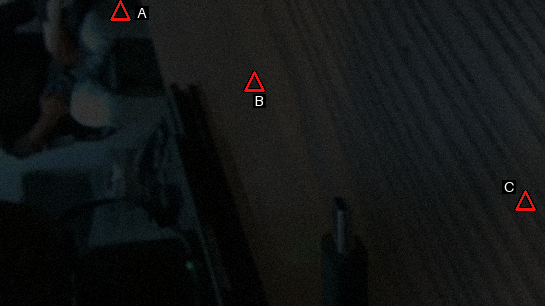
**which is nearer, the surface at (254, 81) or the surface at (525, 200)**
In this photo, of the surface at (254, 81) and the surface at (525, 200), the one closer to the camera is the surface at (525, 200).

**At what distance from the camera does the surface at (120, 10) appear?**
In camera coordinates, the surface at (120, 10) has a depth of 243.0 centimetres.

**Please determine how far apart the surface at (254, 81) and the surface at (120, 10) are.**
The actual distance between the surface at (254, 81) and the surface at (120, 10) is close to 221.6 centimetres.

